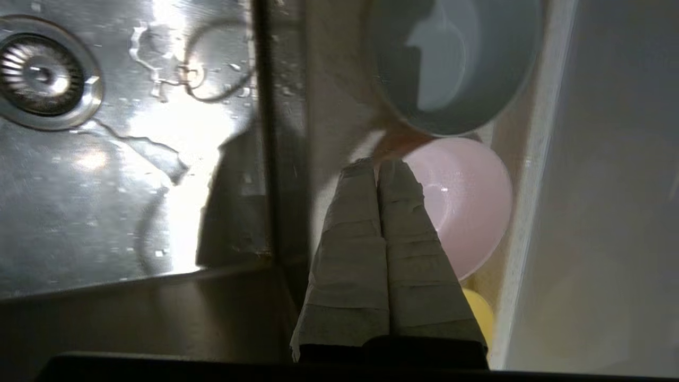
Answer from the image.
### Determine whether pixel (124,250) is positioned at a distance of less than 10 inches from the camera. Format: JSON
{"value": false}

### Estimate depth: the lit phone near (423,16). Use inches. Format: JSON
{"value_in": null}

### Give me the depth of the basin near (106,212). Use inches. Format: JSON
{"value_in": 16.9}

